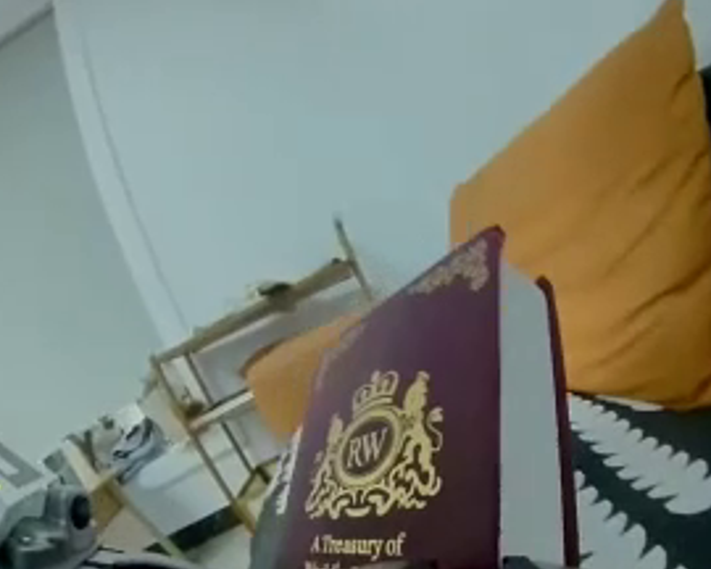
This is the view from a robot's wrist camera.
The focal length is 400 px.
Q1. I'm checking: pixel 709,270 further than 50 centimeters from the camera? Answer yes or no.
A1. no

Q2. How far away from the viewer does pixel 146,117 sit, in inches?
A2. About 61.6 inches.

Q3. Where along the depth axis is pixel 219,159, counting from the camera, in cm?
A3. It's about 156.4 centimeters away.

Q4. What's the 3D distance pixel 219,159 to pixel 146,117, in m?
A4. It comes to 0.368 meters.

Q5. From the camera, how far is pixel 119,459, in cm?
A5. 138.3 centimeters.

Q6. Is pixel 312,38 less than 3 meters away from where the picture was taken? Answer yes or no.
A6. yes

